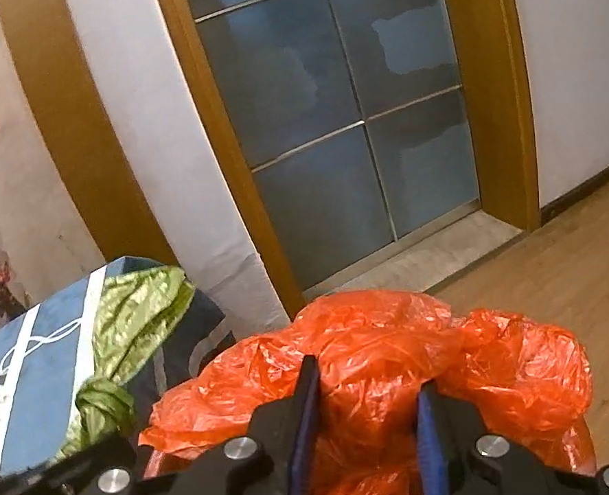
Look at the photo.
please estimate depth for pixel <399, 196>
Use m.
1.595 m.

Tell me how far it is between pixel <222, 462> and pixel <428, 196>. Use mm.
1671 mm.

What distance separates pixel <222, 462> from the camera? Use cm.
7.4 cm.

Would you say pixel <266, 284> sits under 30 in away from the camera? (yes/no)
No.

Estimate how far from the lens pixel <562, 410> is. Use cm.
10.0 cm.

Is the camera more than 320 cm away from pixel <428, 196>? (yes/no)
No.

